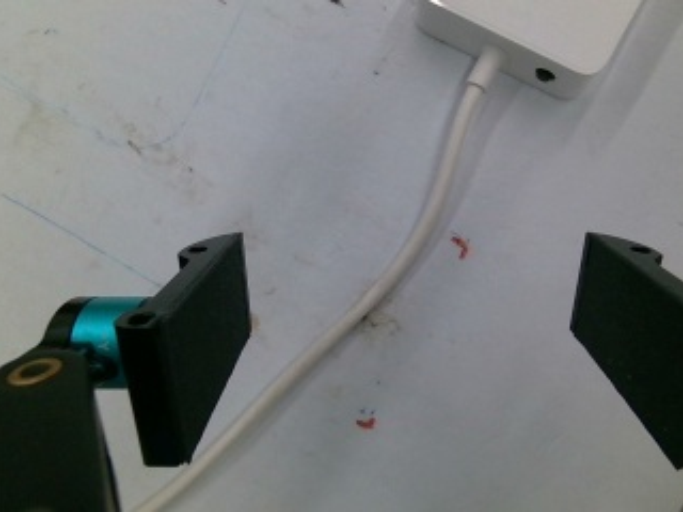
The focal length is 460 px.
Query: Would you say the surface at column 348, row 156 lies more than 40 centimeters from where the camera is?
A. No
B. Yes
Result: A
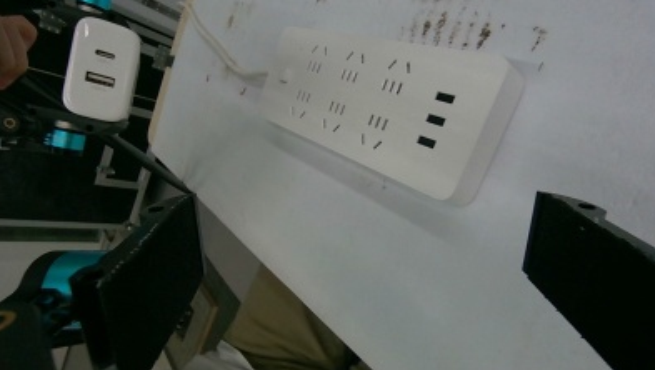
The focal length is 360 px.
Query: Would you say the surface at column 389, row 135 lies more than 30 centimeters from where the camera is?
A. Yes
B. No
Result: B
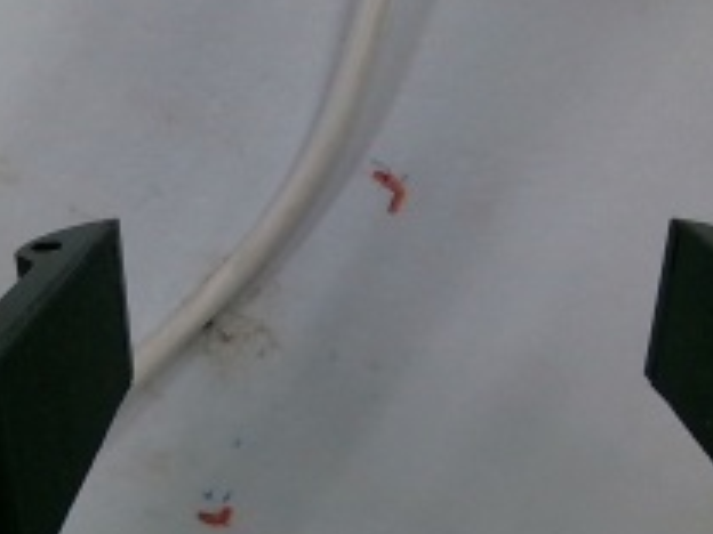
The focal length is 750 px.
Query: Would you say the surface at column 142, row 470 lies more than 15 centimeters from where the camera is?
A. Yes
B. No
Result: A
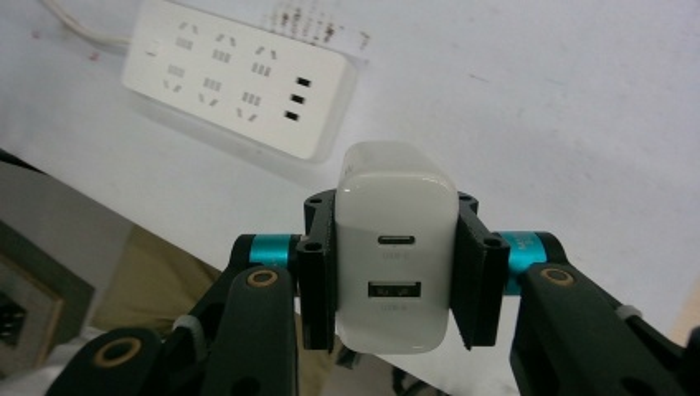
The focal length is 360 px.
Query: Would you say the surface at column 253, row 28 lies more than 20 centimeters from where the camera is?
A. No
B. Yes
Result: B
